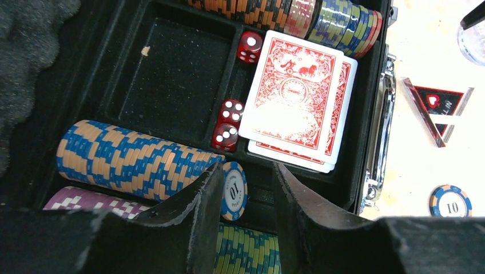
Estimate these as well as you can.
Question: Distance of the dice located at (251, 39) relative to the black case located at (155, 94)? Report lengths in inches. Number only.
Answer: 3.4

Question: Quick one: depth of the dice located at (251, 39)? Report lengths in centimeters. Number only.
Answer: 18.9

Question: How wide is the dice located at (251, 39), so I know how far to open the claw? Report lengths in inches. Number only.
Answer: 0.7

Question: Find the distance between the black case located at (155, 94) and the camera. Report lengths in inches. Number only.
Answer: 7.5

